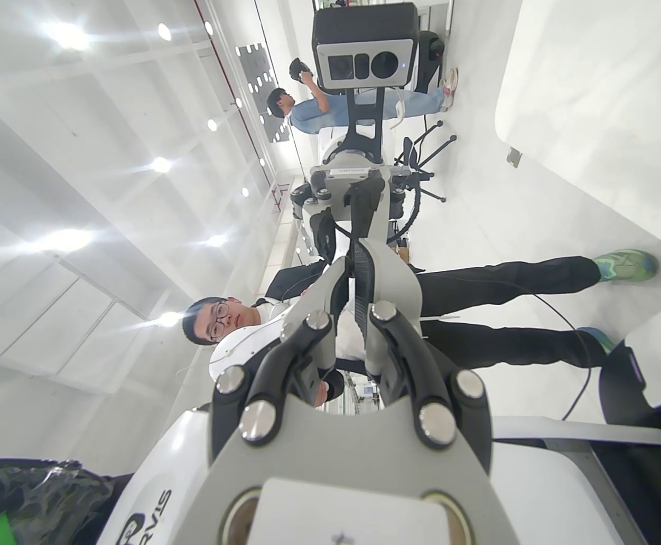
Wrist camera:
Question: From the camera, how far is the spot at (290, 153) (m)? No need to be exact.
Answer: 6.6 meters.

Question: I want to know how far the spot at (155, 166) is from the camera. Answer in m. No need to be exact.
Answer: 4.0 meters.

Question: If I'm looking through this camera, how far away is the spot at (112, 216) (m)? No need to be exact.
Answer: 3.5 meters.

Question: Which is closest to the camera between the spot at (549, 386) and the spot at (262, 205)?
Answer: The spot at (549, 386).

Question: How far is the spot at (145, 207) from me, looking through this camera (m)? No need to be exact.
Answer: 3.9 meters.

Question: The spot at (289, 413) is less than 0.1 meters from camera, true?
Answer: Yes.

